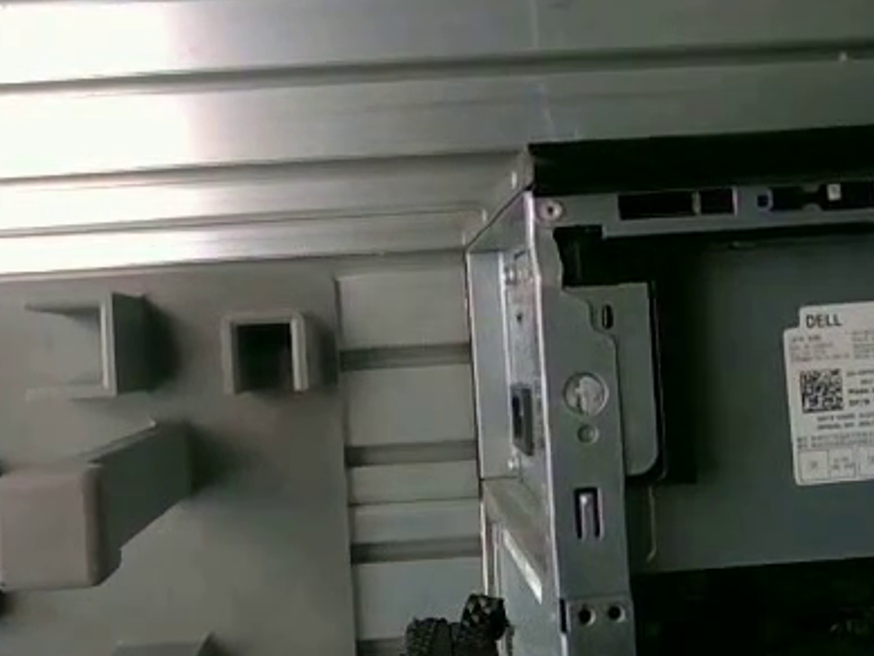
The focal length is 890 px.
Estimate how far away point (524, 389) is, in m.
0.32
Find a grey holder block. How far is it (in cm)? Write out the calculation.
Location: (66, 522)
Opposite edges: (75, 461), (111, 572)
Apparent size = √((111 − 75)² + (572 − 461)²) = 117 px
Physical size ≈ 3.0 cm
Depth = focal length × physical size / apparent size = 890 × 3.0 / 117 = 22.8 cm
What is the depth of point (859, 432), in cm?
21.2
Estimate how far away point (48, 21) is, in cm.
37.1
